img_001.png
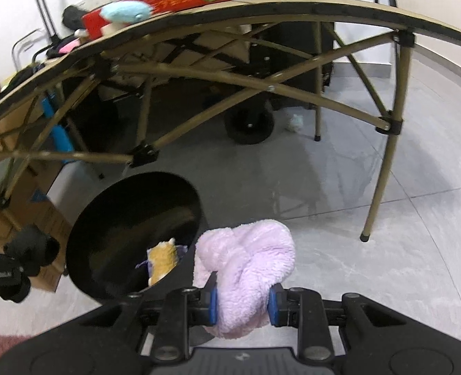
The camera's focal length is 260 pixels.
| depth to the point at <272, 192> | 28 in |
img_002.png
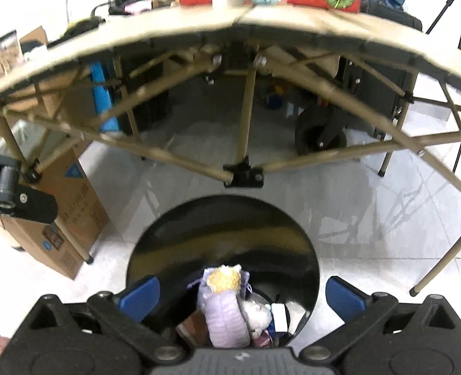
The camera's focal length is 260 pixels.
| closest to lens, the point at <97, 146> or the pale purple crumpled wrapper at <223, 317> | the pale purple crumpled wrapper at <223, 317> |
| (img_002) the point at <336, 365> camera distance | 2 in |
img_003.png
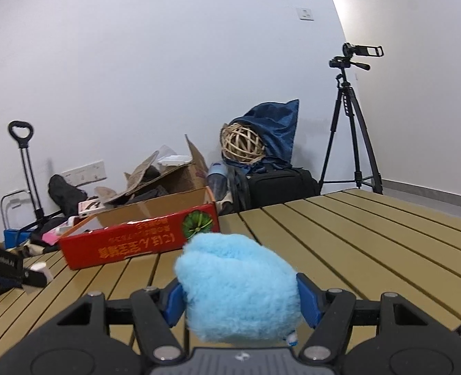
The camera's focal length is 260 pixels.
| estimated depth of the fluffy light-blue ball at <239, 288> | 4 in |
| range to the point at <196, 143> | 47 in |
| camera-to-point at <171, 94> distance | 45 in |
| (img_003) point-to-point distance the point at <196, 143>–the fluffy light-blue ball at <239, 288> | 44 in |
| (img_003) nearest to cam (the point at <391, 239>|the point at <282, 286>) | the point at <282, 286> |
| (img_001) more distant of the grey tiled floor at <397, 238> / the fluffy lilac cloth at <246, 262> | the grey tiled floor |
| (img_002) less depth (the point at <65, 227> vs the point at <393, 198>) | the point at <65, 227> |
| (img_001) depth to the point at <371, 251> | 20 in |
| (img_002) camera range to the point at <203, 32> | 5 in |
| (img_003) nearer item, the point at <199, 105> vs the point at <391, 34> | the point at <199, 105> |
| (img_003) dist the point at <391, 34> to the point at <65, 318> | 111 in |
